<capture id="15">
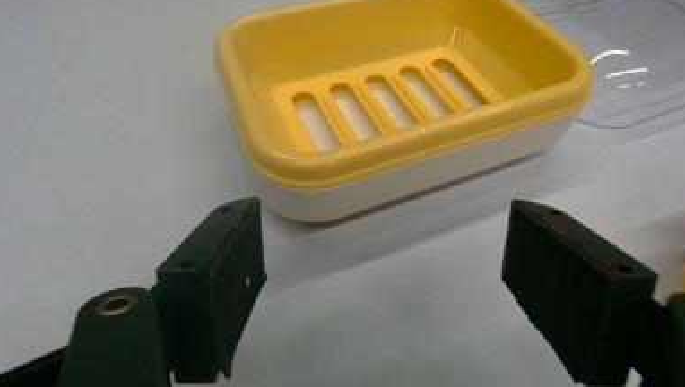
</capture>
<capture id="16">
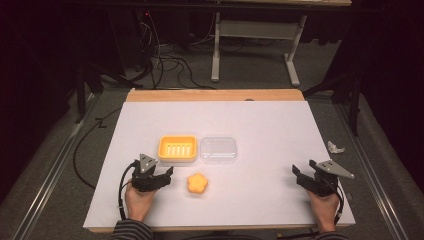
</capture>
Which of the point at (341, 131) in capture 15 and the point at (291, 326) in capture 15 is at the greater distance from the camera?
the point at (341, 131) in capture 15
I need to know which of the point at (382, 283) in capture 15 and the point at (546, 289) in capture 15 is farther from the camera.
the point at (382, 283) in capture 15
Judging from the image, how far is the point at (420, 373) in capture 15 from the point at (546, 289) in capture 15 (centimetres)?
4.9 centimetres
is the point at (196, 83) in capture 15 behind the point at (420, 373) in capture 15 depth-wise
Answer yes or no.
yes
